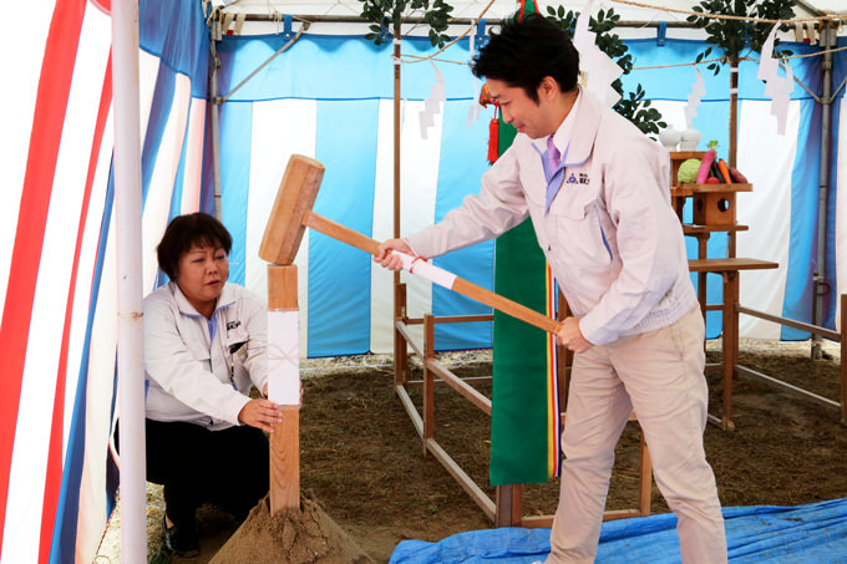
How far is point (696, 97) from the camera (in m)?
4.137
